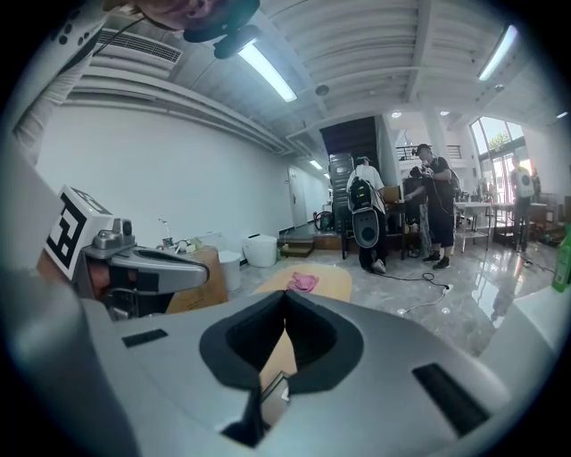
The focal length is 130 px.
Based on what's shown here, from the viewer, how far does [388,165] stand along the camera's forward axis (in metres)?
2.32

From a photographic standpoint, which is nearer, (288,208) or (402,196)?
(402,196)

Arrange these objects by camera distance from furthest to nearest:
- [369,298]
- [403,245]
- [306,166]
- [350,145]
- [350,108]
[306,166], [350,145], [350,108], [403,245], [369,298]

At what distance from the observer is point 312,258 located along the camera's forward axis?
2304 millimetres

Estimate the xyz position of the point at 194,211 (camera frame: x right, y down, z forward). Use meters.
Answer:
(-1.221, -0.204, 1.606)

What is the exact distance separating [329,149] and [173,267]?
3.77 meters

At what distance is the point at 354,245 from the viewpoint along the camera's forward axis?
2.22m

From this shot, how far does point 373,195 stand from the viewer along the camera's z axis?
4.581ft

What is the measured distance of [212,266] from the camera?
3.395ft

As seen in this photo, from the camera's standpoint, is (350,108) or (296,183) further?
(296,183)

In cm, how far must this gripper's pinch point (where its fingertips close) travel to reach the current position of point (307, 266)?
91.6

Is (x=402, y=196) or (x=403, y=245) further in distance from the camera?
(x=402, y=196)

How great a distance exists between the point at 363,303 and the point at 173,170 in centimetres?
254.1

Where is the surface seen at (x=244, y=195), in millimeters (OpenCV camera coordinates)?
(-752, -572, 2444)

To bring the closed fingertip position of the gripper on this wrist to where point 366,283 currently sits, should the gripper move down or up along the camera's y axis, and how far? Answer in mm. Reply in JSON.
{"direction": "down", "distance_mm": 571}

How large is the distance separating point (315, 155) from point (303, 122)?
1.59 m

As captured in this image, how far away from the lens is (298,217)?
440.4 centimetres

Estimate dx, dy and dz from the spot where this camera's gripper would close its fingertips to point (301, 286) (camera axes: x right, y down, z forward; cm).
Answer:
(9.4, 26.7, 57.5)

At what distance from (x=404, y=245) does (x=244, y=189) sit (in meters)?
2.82

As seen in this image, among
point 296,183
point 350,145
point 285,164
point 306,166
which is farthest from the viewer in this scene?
point 306,166

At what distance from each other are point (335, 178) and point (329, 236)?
118.2cm

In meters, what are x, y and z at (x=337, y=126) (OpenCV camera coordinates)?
(1.175, -2.226, 2.479)

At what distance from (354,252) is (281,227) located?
1900mm

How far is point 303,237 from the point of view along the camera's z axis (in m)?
2.89

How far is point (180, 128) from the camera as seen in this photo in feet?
4.45

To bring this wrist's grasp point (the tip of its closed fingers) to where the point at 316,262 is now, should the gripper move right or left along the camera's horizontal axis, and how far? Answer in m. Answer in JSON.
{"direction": "right", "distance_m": 0.507}

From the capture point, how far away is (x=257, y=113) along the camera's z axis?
2.10 metres
